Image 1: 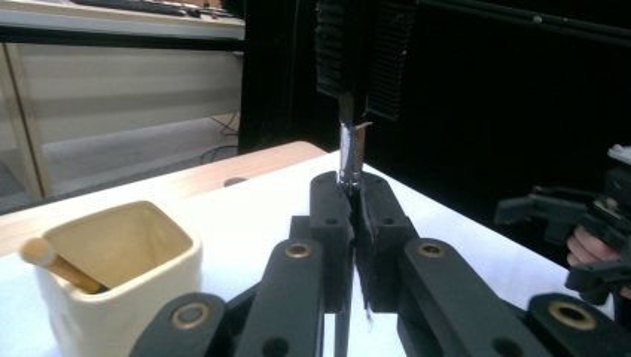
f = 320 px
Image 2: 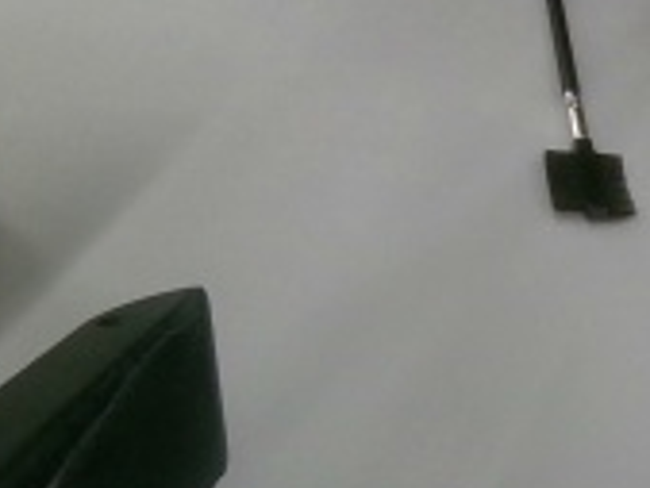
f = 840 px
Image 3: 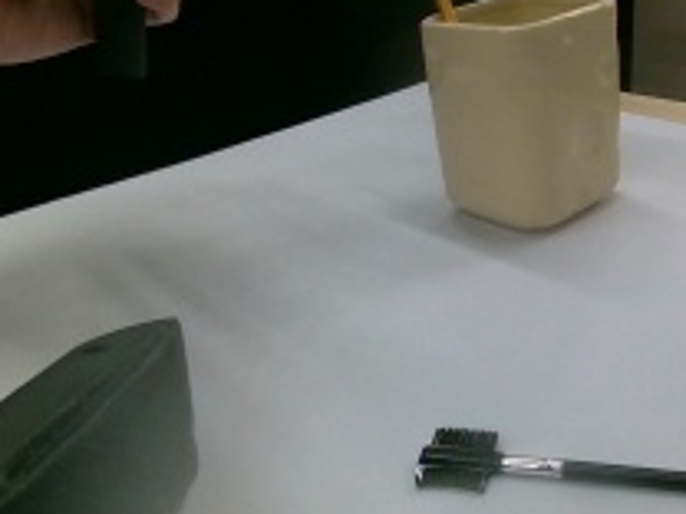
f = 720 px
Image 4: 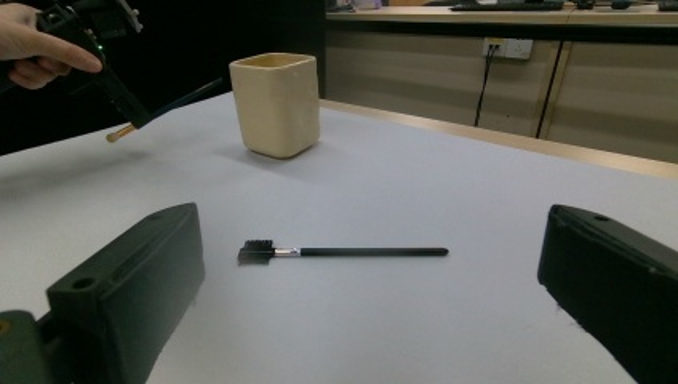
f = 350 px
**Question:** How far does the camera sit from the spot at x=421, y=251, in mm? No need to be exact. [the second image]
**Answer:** 236mm

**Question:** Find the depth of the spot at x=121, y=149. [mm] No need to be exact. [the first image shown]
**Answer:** 1664mm

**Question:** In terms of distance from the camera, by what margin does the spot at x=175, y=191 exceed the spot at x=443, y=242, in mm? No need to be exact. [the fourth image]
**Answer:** 89mm

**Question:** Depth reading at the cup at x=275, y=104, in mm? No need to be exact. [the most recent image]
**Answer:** 385mm

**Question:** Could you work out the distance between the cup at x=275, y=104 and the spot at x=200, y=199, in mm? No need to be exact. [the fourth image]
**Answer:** 130mm

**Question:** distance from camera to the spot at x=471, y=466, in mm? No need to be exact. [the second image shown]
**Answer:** 198mm

